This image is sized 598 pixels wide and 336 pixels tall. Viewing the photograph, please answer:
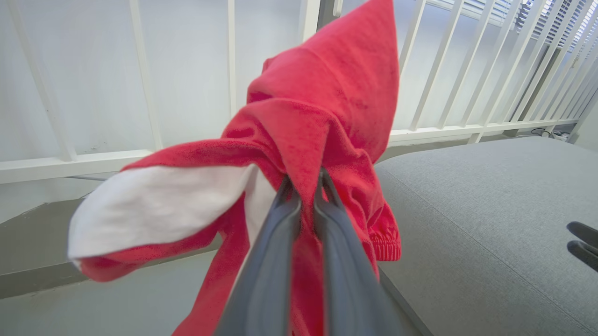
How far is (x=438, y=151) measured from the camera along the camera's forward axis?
611 millimetres

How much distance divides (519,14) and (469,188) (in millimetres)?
1171

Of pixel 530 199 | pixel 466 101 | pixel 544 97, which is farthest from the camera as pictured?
pixel 544 97

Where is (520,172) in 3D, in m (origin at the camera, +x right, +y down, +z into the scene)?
(0.527, 0.026, 0.526)

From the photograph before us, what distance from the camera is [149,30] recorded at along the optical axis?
63.1 cm

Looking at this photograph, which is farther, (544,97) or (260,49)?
(544,97)

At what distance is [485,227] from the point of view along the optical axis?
1.257 feet

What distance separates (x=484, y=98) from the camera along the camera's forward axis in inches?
47.56

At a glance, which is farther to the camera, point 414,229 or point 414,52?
point 414,52

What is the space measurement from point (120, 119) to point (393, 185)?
0.83 metres

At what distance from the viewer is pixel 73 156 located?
19.93 inches

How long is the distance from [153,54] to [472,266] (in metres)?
0.92

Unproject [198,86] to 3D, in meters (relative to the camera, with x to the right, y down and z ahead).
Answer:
(-0.336, -0.254, 0.764)

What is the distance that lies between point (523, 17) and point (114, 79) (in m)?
1.72

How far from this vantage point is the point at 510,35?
1.06 m

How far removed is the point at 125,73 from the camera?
66.2 centimetres

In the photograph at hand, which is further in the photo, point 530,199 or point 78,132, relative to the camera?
point 78,132

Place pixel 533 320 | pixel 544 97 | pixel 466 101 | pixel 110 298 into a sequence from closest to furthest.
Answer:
1. pixel 533 320
2. pixel 110 298
3. pixel 466 101
4. pixel 544 97

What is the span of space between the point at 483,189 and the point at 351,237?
533 millimetres

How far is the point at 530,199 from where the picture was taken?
43.6cm

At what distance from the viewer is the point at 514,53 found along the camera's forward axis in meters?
1.08

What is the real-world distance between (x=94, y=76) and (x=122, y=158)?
0.968 feet

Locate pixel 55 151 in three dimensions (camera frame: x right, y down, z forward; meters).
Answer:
(-0.621, -0.025, 0.555)
